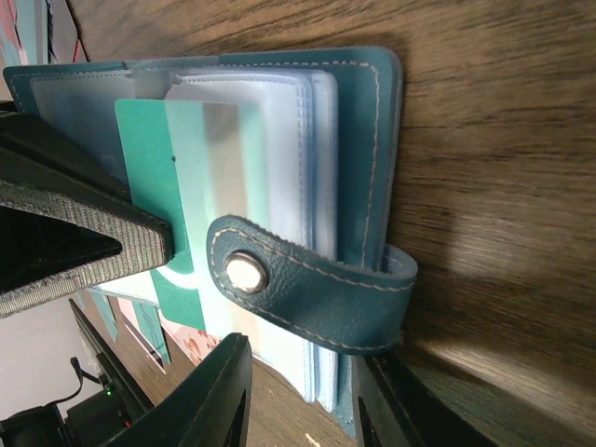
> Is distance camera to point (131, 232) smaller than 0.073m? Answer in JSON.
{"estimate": false}
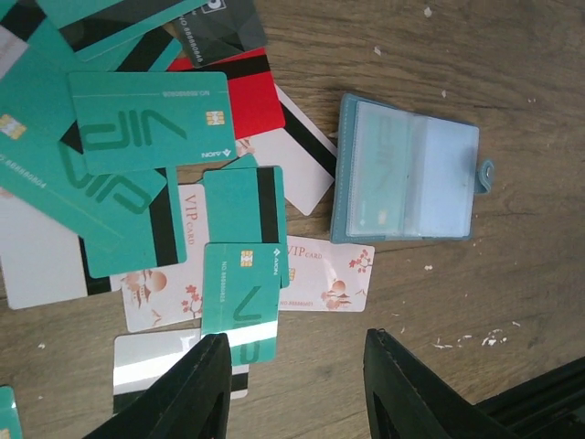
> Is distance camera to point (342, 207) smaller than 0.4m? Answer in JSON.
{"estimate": true}
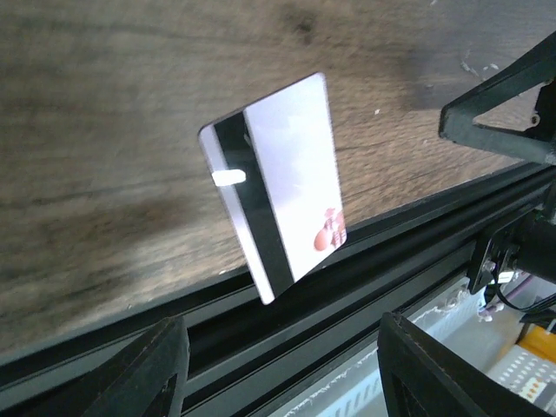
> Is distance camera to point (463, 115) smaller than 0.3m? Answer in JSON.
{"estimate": true}
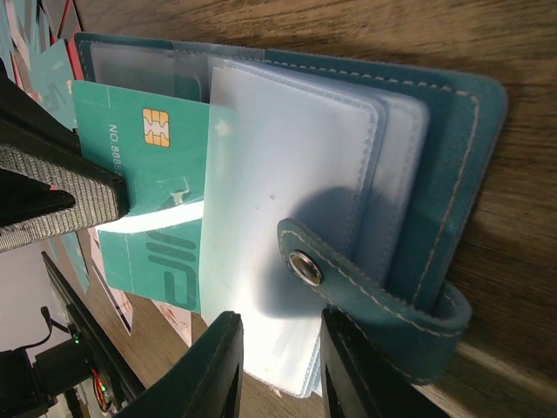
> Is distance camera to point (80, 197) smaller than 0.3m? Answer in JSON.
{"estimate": true}
